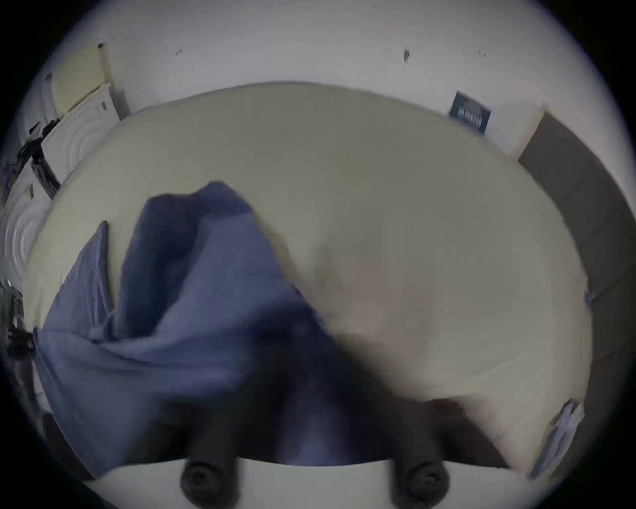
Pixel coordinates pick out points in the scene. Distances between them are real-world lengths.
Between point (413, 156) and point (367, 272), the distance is 21cm.
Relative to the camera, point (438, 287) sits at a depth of 13cm.
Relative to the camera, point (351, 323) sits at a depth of 12cm.
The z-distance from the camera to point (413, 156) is 23cm.
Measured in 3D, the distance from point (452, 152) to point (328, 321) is 38cm.
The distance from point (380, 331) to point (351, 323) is 2cm.
